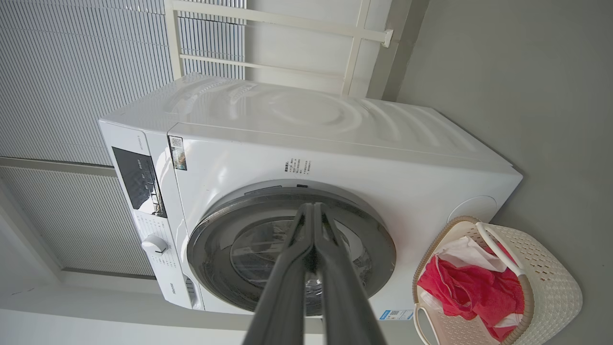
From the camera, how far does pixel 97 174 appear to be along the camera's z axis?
1.477 metres

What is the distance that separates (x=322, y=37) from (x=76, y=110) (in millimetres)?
1392

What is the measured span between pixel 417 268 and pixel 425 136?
0.323 metres

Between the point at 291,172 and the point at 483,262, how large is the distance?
1.332 feet

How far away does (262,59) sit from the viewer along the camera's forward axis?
1.164 metres

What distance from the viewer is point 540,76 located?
44.1cm

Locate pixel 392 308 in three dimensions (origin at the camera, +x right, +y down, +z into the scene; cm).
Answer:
(27.6, 42.4, 71.1)

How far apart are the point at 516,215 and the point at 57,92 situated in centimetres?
196.8

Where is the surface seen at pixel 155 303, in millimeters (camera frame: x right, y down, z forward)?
(-1240, 1115, 1928)

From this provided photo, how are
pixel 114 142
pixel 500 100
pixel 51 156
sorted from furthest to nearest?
pixel 51 156
pixel 500 100
pixel 114 142

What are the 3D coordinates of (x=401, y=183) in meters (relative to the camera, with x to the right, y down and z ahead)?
(0.188, 0.025, 0.449)

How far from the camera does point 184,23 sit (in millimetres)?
1064

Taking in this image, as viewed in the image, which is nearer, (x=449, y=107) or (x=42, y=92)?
(x=449, y=107)

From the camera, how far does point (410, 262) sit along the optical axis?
0.577 metres

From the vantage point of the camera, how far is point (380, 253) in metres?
0.497

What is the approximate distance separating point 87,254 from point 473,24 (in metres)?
2.839

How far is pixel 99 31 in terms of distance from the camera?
3.469 ft

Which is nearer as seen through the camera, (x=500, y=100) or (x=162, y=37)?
(x=500, y=100)

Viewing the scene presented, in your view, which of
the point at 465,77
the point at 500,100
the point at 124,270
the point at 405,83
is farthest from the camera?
the point at 124,270

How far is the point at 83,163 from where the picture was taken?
1.447m

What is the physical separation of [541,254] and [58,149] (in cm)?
217.0

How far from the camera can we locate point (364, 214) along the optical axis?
0.436 metres
